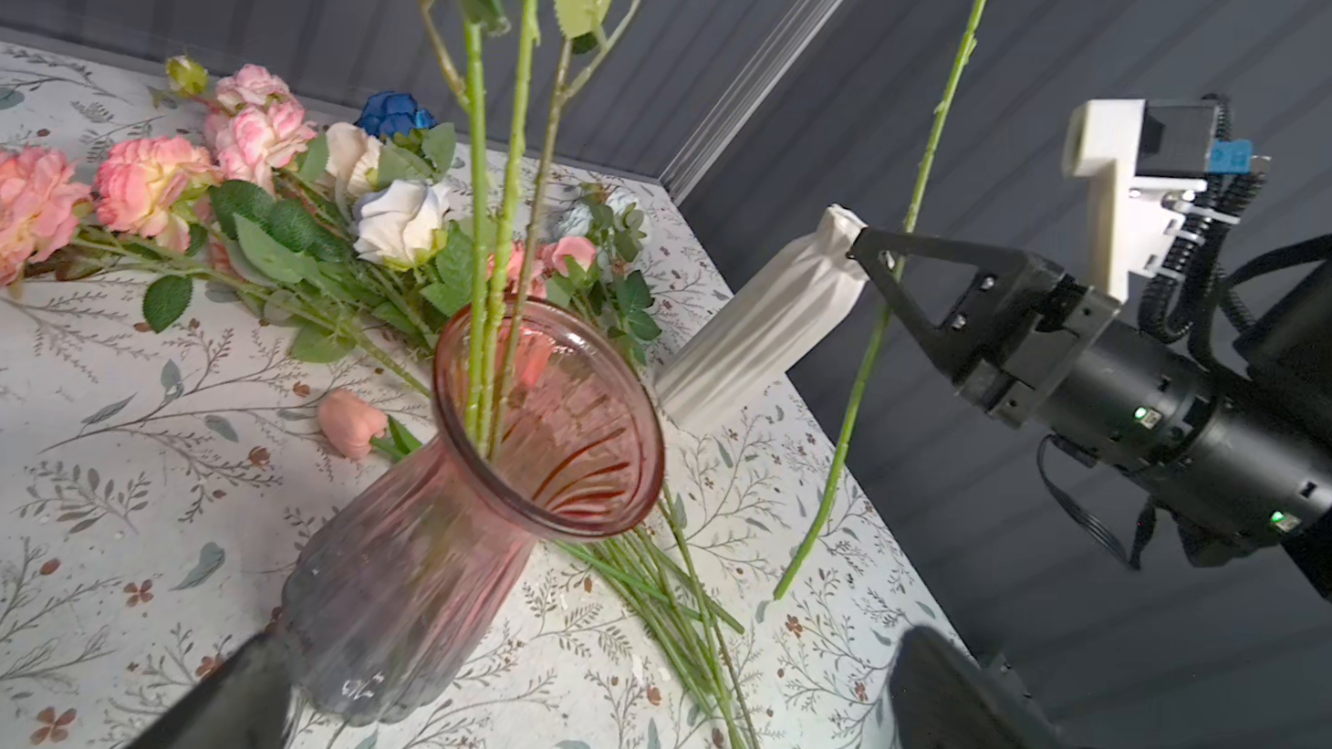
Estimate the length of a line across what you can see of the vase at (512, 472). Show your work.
Actual span ≈ 21.7 cm
Opposite edges: (351, 724), (601, 335)
Apparent span = sqrt((601 - 351)^2 + (724 - 335)^2) = 462 px
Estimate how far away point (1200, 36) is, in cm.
57.9
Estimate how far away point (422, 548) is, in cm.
24.1
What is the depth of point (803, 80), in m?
0.874
